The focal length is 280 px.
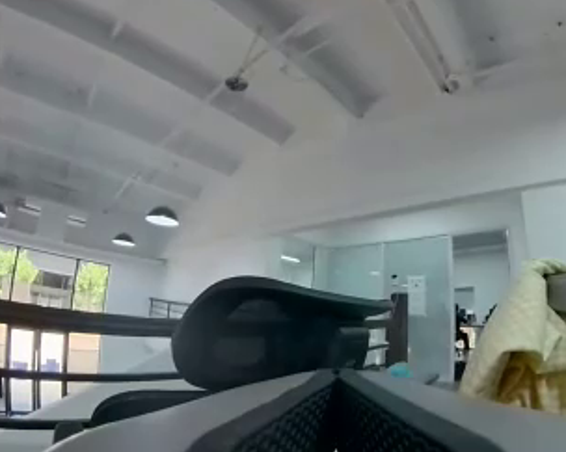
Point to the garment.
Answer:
(535,354)

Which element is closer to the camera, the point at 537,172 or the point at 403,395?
the point at 403,395

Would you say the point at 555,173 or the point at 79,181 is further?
the point at 79,181

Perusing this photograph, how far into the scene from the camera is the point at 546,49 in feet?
5.648

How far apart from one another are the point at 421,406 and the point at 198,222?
20.065 ft

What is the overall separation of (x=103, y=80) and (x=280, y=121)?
8.198ft

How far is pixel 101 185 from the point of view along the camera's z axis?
5.472 m

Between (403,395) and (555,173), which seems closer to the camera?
(403,395)

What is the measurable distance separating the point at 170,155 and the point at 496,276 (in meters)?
5.546

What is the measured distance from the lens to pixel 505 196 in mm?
2114

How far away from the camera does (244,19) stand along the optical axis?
7.629ft

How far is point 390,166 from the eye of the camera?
9.906 feet

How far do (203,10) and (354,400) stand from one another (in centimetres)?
327.0

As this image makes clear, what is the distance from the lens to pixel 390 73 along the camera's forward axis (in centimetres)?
275.8

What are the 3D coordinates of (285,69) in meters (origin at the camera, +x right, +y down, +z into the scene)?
(-0.009, -1.760, 2.958)

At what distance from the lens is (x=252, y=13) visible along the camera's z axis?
7.694 ft

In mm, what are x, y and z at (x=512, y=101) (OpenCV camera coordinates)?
(2196, -1263, 2067)

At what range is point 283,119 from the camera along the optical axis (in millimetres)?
3958
